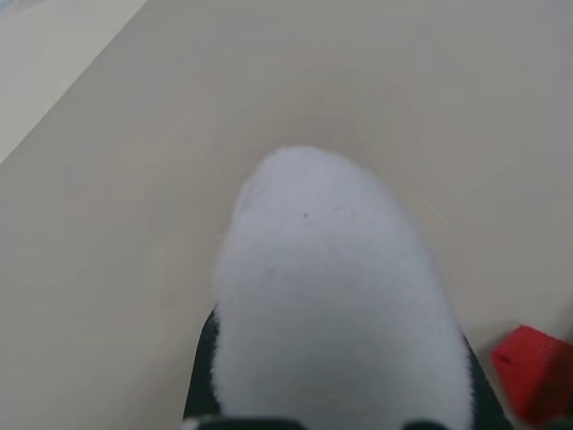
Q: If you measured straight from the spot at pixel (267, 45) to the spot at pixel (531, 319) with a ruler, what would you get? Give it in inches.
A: 8.3 inches.
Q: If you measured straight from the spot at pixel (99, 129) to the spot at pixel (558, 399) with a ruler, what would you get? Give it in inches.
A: 11.0 inches.
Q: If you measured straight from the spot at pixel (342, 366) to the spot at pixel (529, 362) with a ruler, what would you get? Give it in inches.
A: 2.2 inches.
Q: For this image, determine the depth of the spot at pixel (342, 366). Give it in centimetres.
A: 11.0 centimetres.
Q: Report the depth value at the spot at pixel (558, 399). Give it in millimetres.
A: 116 millimetres.
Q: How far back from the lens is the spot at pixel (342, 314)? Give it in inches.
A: 4.8 inches.
